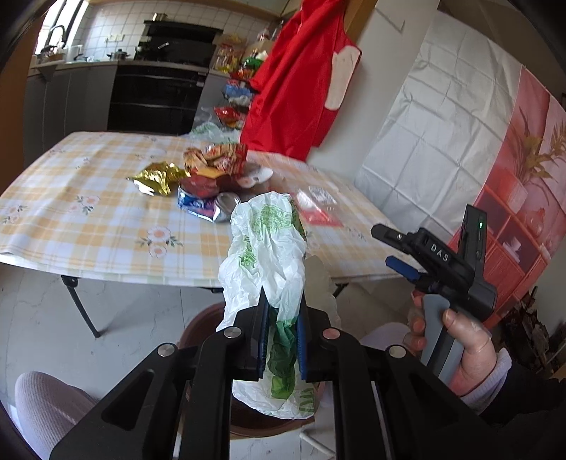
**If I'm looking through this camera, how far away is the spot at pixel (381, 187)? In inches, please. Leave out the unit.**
38.0

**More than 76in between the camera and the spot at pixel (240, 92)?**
No

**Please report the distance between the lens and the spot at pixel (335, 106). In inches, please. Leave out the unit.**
27.5

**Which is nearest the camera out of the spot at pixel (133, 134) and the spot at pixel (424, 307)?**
spot at pixel (424, 307)

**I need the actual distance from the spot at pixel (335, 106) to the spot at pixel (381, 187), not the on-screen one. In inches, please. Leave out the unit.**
18.3

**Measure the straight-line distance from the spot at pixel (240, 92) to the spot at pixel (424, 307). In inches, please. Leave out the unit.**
63.1

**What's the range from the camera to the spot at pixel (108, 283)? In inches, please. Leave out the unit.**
24.8

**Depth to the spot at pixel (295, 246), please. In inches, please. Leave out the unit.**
4.4

